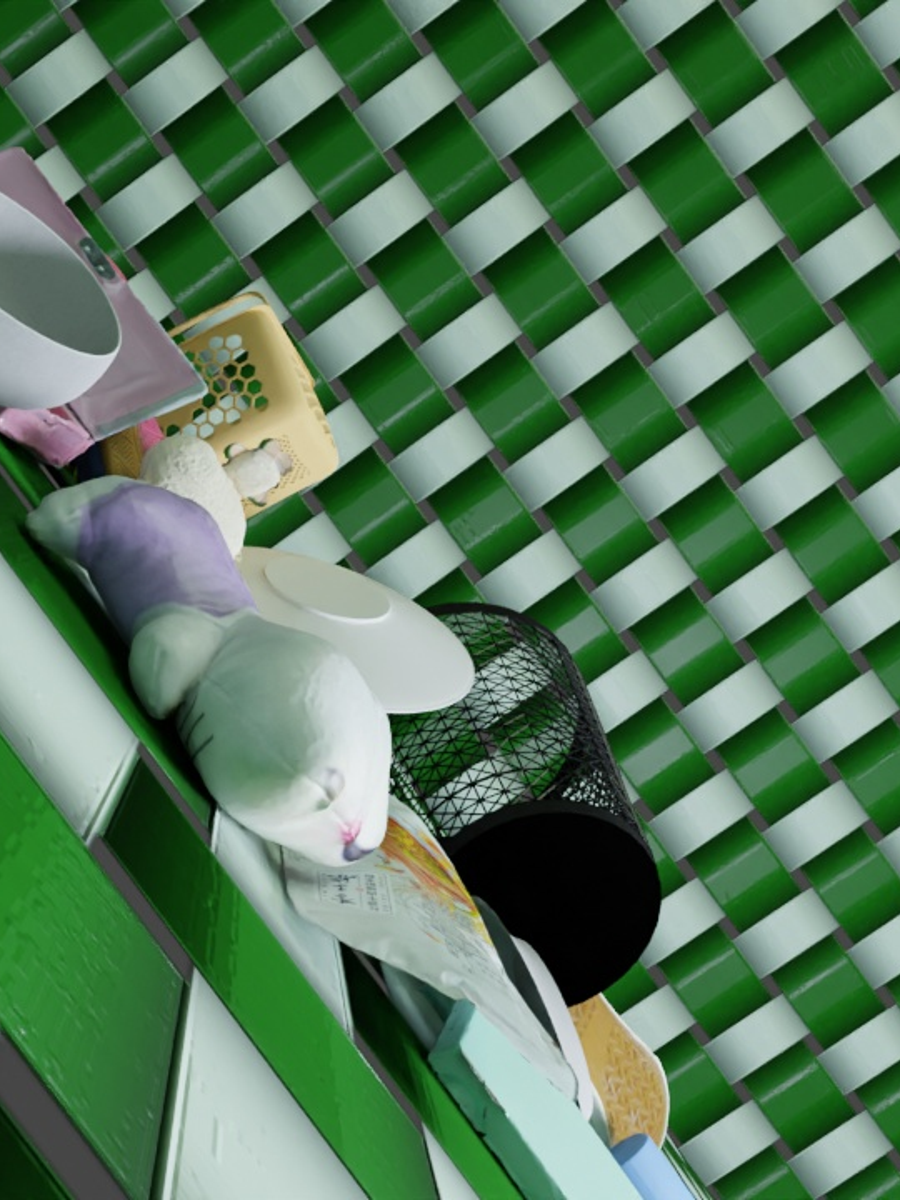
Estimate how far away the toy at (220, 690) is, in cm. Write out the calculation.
Endpoints: (90, 479), (372, 854)
Actual size ≈ 21.9 cm
Size in the image = √((372 − 90)² + (854 − 479)²) = 469 px
Focal length ≈ 1530 px
Depth = focal length × actual size / size in the image = 1530 × 21.9 / 469 = 71.4 cm
